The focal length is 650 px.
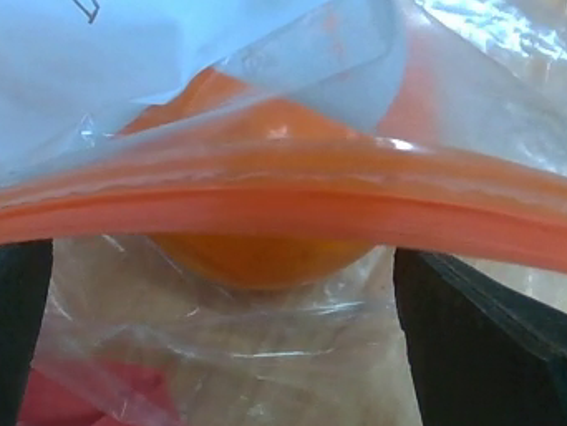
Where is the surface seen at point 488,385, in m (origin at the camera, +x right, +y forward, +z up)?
(0.030, 0.101, -0.025)

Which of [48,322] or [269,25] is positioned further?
[48,322]

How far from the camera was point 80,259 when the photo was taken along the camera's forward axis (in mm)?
184

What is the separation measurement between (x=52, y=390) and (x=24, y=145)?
0.290 feet

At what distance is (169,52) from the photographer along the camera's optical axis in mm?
85

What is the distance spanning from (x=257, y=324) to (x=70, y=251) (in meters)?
0.058

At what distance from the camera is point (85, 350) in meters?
0.178

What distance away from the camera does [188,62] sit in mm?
86

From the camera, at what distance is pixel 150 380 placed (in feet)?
0.581

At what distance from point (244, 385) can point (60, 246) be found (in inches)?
2.58

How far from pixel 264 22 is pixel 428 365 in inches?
3.01

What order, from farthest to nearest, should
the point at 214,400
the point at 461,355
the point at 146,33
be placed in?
the point at 214,400 > the point at 461,355 > the point at 146,33

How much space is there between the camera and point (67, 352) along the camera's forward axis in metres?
0.177

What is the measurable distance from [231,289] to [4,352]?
0.076 meters

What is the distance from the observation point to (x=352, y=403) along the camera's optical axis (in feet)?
0.585

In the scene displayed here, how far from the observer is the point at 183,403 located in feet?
0.582

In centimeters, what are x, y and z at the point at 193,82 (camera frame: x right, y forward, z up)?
(-1.2, 8.7, 1.8)

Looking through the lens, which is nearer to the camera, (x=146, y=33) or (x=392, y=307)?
(x=146, y=33)

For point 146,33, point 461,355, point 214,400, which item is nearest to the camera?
point 146,33

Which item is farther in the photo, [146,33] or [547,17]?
[547,17]

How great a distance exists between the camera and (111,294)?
18.2 centimetres

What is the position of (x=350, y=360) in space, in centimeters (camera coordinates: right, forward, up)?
(1.8, 18.0, -3.9)
